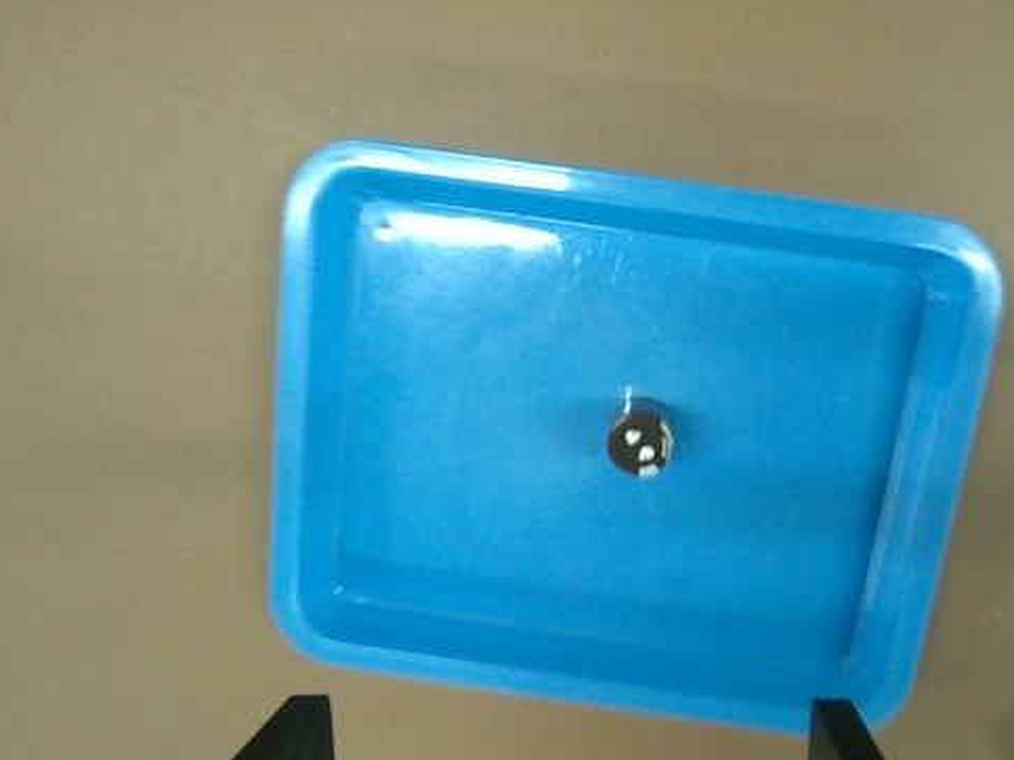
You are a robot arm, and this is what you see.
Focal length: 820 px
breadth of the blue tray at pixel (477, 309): 0.33 metres
